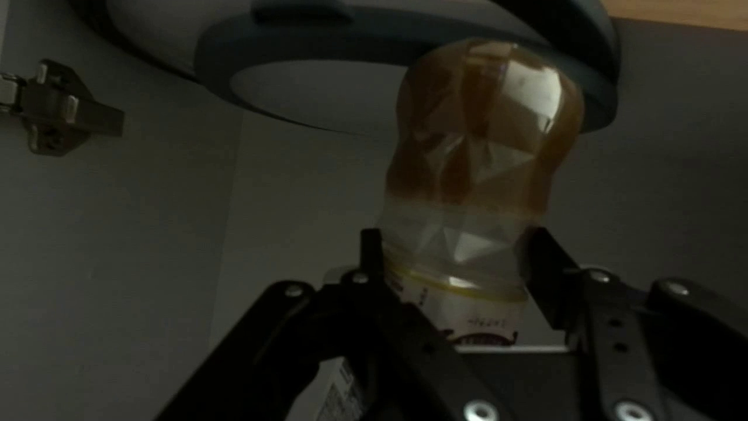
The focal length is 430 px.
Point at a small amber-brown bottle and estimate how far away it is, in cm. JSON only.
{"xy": [485, 129], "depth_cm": 14.7}
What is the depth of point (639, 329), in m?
0.094
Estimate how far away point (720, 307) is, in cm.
10.9
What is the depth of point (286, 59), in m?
0.200
